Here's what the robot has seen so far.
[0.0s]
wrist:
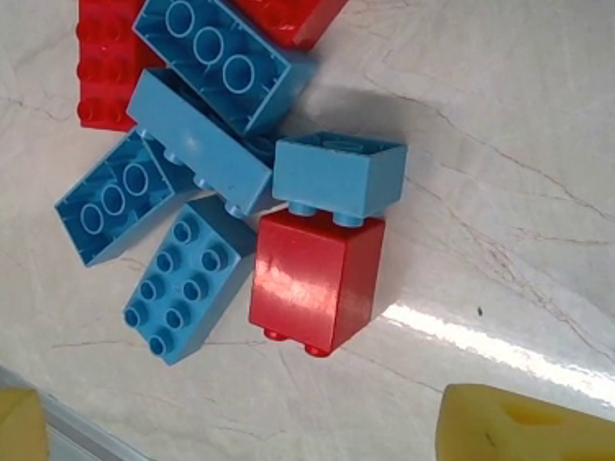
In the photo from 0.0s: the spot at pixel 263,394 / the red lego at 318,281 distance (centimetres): 8
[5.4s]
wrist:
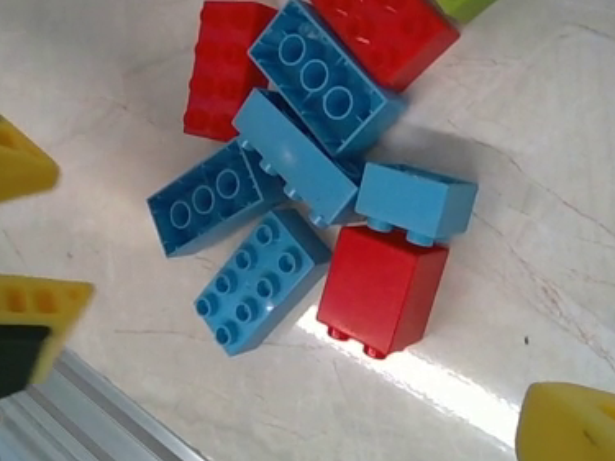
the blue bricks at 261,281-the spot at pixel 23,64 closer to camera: blue bricks at 261,281
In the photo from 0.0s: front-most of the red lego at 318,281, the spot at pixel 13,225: red lego at 318,281
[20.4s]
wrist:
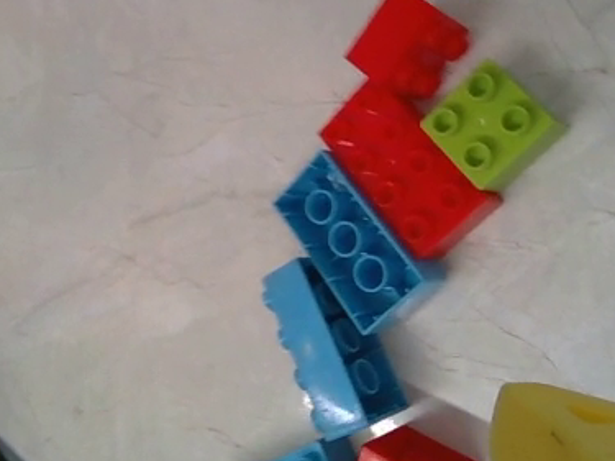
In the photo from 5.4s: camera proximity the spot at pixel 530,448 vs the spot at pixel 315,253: spot at pixel 530,448
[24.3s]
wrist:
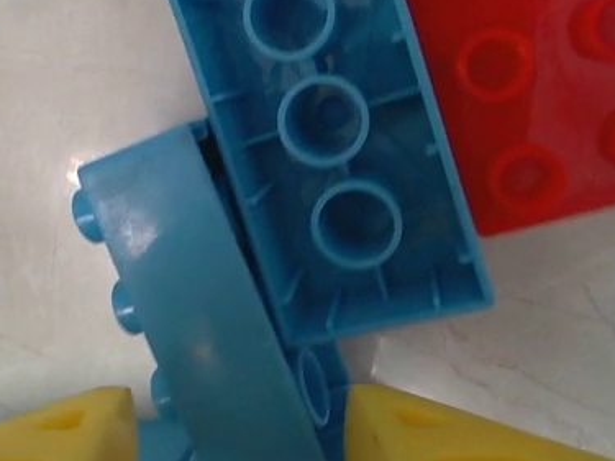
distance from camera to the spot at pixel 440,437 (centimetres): 8
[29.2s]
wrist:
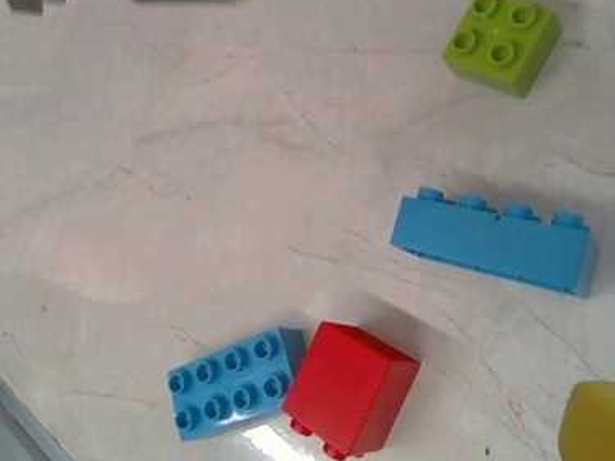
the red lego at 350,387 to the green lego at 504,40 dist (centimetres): 14
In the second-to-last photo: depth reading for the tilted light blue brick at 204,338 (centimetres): 9
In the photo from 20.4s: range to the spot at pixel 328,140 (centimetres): 25
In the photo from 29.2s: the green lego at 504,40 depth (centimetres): 25
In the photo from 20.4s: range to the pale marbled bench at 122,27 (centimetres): 35
